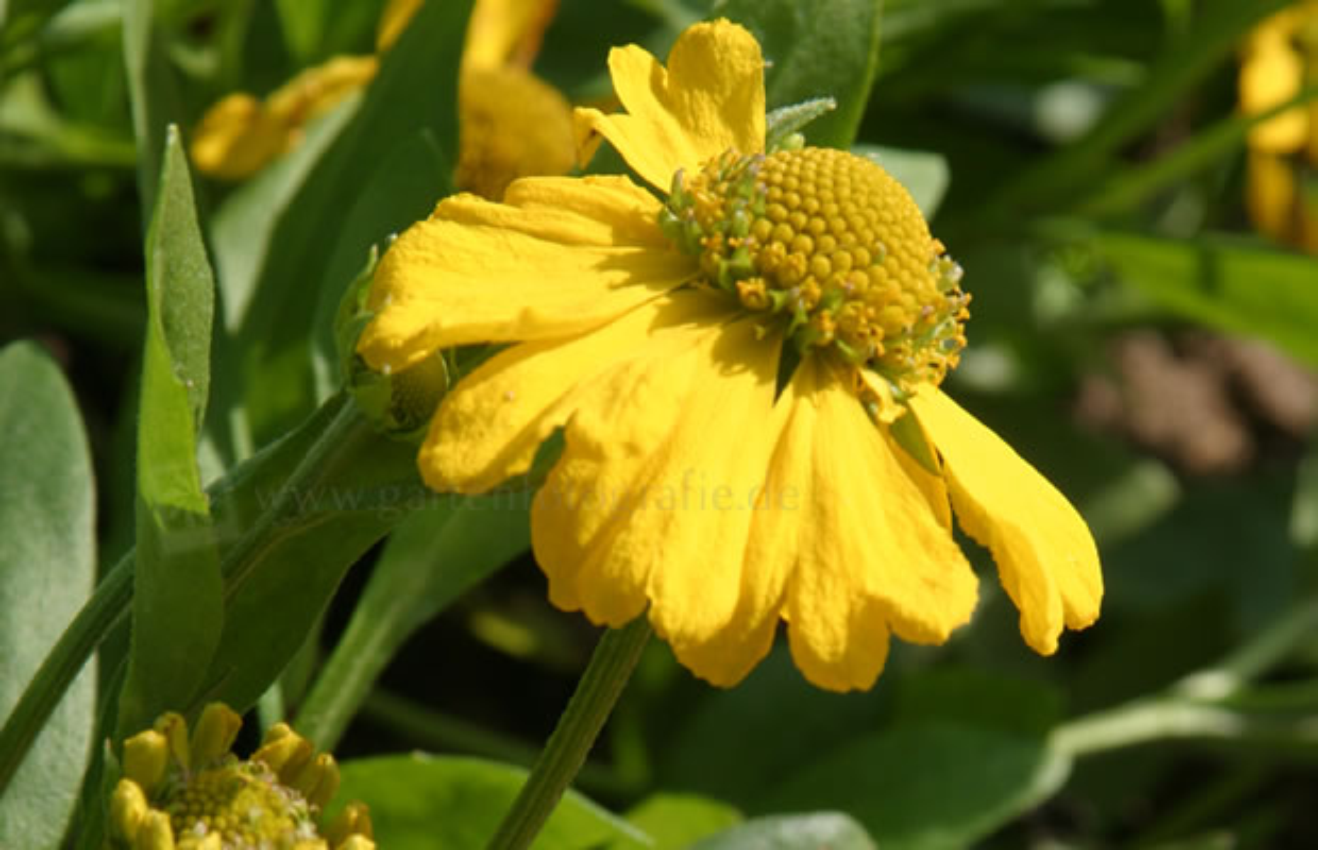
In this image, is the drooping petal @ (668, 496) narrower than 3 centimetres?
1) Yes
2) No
1
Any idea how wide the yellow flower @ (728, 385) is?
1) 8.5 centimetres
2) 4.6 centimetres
2
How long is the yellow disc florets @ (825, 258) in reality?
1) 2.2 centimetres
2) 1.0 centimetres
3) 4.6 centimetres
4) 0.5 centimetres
1
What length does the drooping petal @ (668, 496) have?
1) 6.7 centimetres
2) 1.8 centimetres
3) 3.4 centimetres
2
